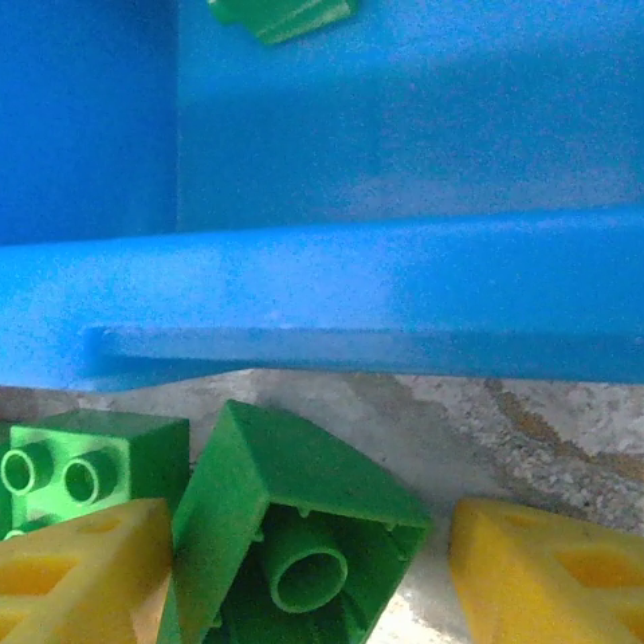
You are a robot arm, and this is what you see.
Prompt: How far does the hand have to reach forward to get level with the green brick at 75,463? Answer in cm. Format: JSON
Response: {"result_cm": 0.9}

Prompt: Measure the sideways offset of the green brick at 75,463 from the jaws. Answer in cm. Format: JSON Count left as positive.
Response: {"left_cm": 4.5}

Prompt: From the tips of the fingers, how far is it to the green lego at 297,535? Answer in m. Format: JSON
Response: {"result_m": 0.013}

